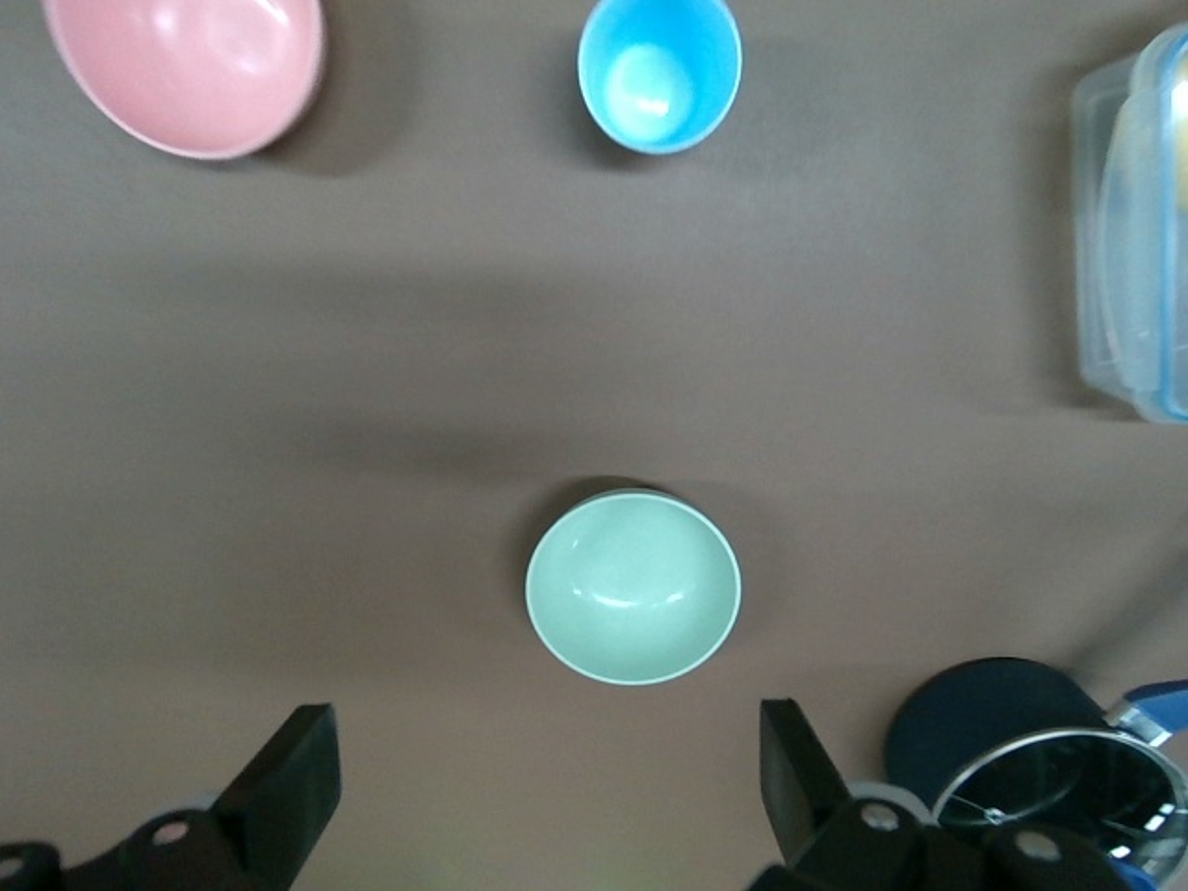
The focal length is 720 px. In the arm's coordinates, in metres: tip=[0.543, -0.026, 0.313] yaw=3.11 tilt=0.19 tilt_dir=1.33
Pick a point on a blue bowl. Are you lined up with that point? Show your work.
Blue bowl: at (658, 60)
Spot straight below the gripper: (595, 396)
Gap right in the image: about 0.038 m
Gap up in the image: about 0.194 m
Image right, in the arm's axes = (cos(yaw), sin(yaw)) = (cos(3.11), sin(3.11)) = (-1.000, 0.032)
Image up, in the arm's axes = (-sin(yaw), cos(yaw)) = (-0.032, -1.000)
Move = gap right * image right + gap up * image up = 0.038 * (-1.000, 0.032) + 0.194 * (-0.032, -1.000) = (-0.044, -0.193) m
Goal = tip + move = (0.543, -0.026) + (-0.044, -0.193) = (0.499, -0.219) m
Distance to move = sqrt((-0.044)^2 + (-0.193)^2) = 0.198 m
Lined up (within 0.02 m)? 0.198 >= 0.02, so no
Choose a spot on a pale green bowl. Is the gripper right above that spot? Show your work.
Pale green bowl: at (633, 576)
Spot straight below the gripper: (595, 396)
Gap right in the image: about 0.025 m
Gap up in the image: about -0.127 m
Image right, in the arm's axes = (cos(yaw), sin(yaw)) = (cos(3.11), sin(3.11)) = (-1.000, 0.032)
Image up, in the arm's axes = (-sin(yaw), cos(yaw)) = (-0.032, -1.000)
Move = gap right * image right + gap up * image up = 0.025 * (-1.000, 0.032) + (-0.127) * (-0.032, -1.000) = (-0.021, 0.128) m
Goal = tip + move = (0.543, -0.026) + (-0.021, 0.128) = (0.522, 0.102) m
Distance to move = sqrt((-0.021)^2 + 0.128^2) = 0.130 m
Lined up (within 0.02 m)? 0.130 >= 0.02, so no
